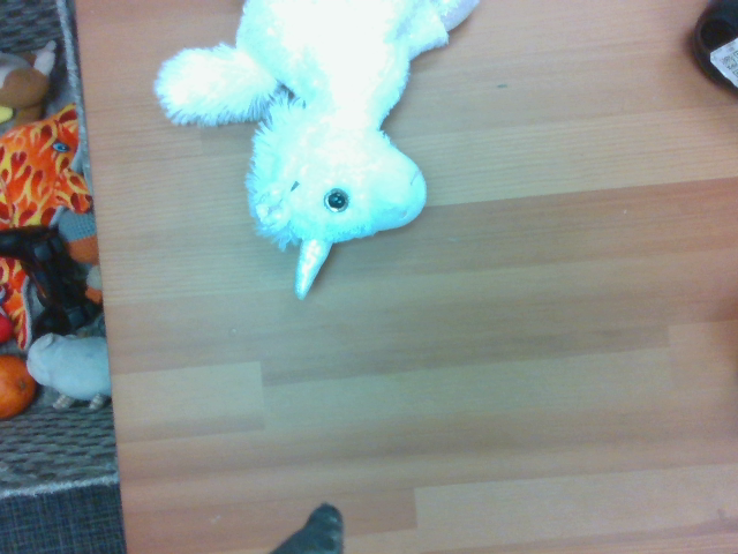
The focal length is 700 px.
Query: Estimate the distance between the camera and the horn near x=313, y=269. Report lengths in centimetres. Roughly is fine.
Result: It's roughly 41 centimeters from the lens.
Query: Please tell me the depth of the spot at x=221, y=58 as seen from the camera. Report lengths in centimetres. Roughly is fine.
Result: About 40 centimeters.
Query: Am I right that the spot at x=286, y=472 is closer to the camera than the spot at x=37, y=152, or not?
Result: Yes.
Query: does the spot at x=137, y=263 exceed 80 centimeters in distance from the camera
Result: No.
Query: If I'm looking through this camera, how far away is the spot at x=635, y=468 in centimetres? Roughly is fine.
Result: 43 centimeters, roughly.
